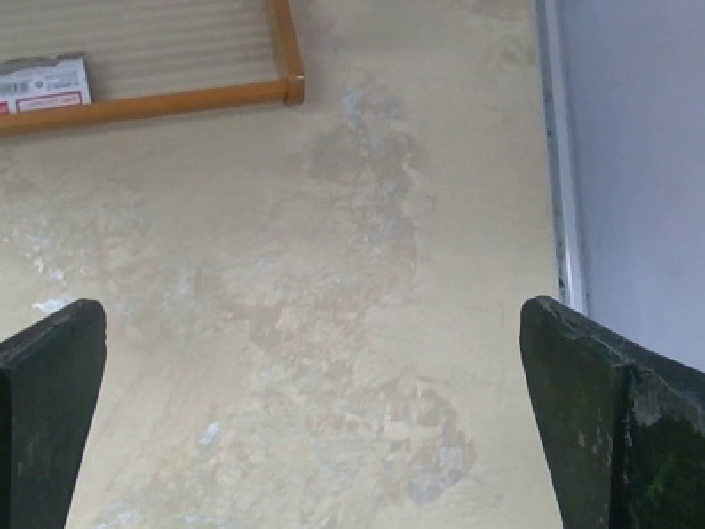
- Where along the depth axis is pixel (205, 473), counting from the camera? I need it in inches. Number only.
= 17.6
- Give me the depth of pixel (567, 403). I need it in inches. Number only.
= 4.9
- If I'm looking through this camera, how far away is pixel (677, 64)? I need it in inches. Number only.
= 18.5
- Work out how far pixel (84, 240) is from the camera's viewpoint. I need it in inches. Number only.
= 18.2
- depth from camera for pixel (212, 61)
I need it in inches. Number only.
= 20.0
